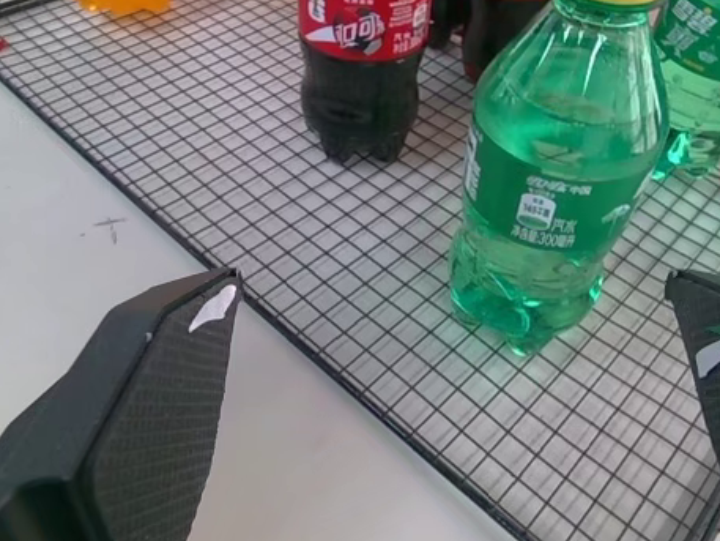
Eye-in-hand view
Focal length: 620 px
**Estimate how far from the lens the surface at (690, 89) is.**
28.1cm

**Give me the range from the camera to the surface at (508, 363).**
26.0cm

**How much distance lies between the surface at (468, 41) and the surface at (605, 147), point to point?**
20.3cm

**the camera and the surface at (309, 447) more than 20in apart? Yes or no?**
no

